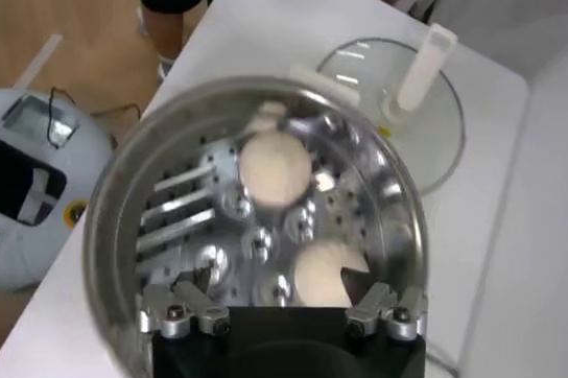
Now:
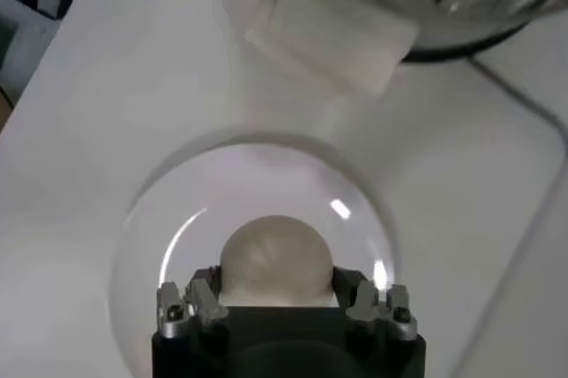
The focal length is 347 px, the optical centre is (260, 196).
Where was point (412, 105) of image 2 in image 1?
hidden
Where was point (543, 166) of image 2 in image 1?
out of view
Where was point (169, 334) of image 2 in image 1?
on the gripper
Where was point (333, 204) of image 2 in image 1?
out of view
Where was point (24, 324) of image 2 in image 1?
out of view
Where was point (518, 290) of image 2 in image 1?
out of view
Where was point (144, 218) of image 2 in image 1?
out of view
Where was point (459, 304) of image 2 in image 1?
out of view
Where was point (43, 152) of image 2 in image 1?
out of view
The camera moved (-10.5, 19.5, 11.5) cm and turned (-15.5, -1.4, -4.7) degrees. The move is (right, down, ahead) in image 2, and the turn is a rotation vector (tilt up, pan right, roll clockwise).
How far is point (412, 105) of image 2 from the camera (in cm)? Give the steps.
Same point in image 1: hidden, so can't triangulate
Depth ~ 40.8 cm
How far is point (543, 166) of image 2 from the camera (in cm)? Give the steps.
Same point in image 1: out of view, so can't triangulate
Depth ~ 42.9 cm
